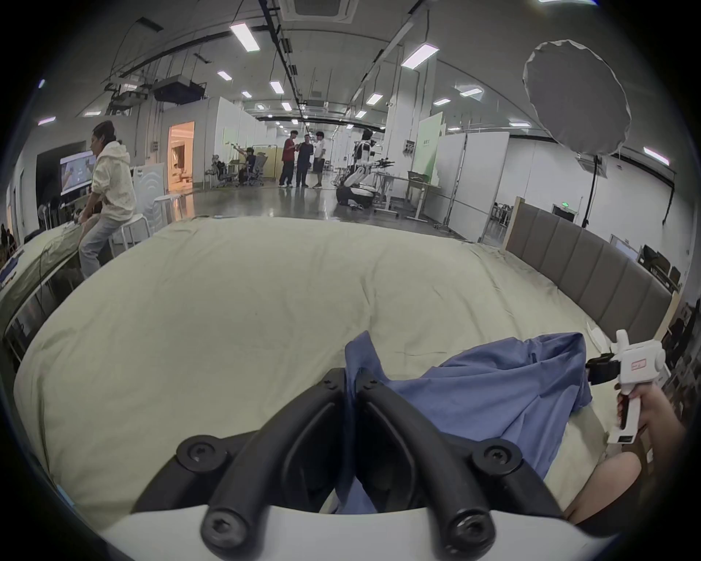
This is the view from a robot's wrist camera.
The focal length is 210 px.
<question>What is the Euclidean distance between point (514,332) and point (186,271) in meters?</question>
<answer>~0.826 m</answer>
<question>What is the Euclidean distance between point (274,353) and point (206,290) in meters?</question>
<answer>~0.233 m</answer>
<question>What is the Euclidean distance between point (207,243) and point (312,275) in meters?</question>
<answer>~0.406 m</answer>
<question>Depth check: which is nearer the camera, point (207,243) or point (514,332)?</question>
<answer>Point (514,332) is closer to the camera.</answer>
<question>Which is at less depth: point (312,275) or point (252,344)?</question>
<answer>The nearer one is point (252,344).</answer>
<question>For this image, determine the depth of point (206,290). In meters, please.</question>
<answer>About 0.372 m.</answer>
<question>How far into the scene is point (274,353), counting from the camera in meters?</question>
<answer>I'd say 0.275 m.</answer>
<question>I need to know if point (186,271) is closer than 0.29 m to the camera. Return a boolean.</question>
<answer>False</answer>
